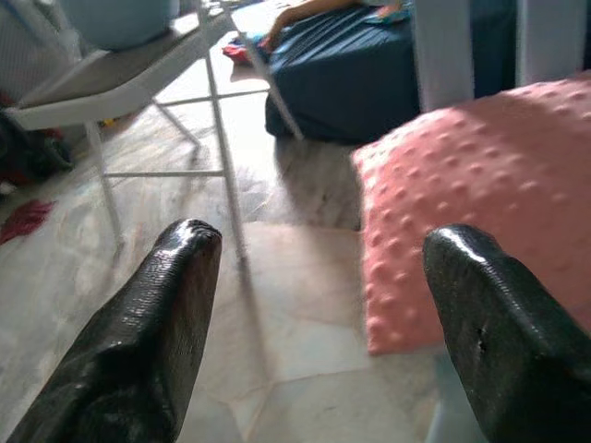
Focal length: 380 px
[request] which of point column 328, row 342 and point column 56, row 252 does the camera see from farther away
[reply] Point column 56, row 252.
[request] Tell me if point column 265, row 286 is nearer to the camera than 10 inches.
[reply] Nope.
[request] Point column 126, row 226 or point column 321, row 253, farther from camera?
[reply] Point column 126, row 226.
[request] How far is point column 287, row 14 from where the picture was taken, in inches?
[reply] About 38.9 inches.
[request] Compute the depth of point column 394, row 172 in camera coordinates. Answer in inches.
[reply] About 11.6 inches.
[request] Distance, point column 328, row 342 to point column 126, row 226, in inches?
[reply] About 27.3 inches.
